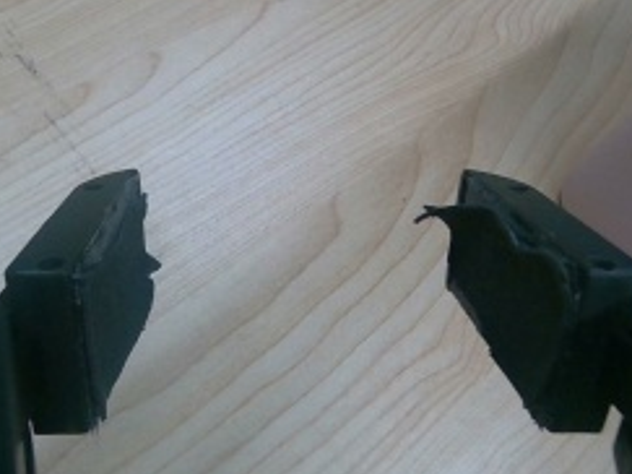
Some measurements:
If I'm looking through this camera, how far away is the spot at (48, 201)?
[A] 124 mm
[B] 444 mm
[C] 190 mm
[D] 290 mm
Answer: [C] 190 mm
What depth would a depth sensor at the camera report for the spot at (154, 259)?
[A] 191 mm
[B] 94 mm
[C] 134 mm
[D] 66 mm
Answer: [A] 191 mm
Can you tell how far the spot at (32, 126) is from the camera?
[A] 109 mm
[B] 201 mm
[C] 59 mm
Answer: [B] 201 mm
Where along the depth axis is the spot at (399, 183), counting from the camera?
[A] 333 mm
[B] 121 mm
[C] 170 mm
[D] 238 mm
Answer: [D] 238 mm
what is distance of the spot at (305, 454) to the camera
[A] 179 mm
[B] 326 mm
Answer: [A] 179 mm
Please tell me the depth of the spot at (407, 441) as seen from the camera.
[A] 191 mm
[B] 337 mm
Answer: [A] 191 mm
